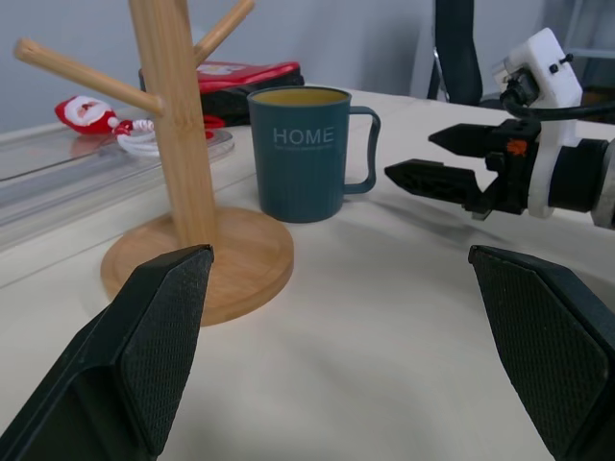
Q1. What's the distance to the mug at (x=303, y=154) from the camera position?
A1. around 28.1 centimetres

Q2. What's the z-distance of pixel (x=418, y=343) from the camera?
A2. around 20.0 centimetres

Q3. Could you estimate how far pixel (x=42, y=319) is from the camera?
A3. around 21.6 centimetres

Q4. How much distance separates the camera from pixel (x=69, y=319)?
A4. around 21.6 centimetres

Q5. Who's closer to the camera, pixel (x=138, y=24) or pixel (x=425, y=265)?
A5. pixel (x=138, y=24)

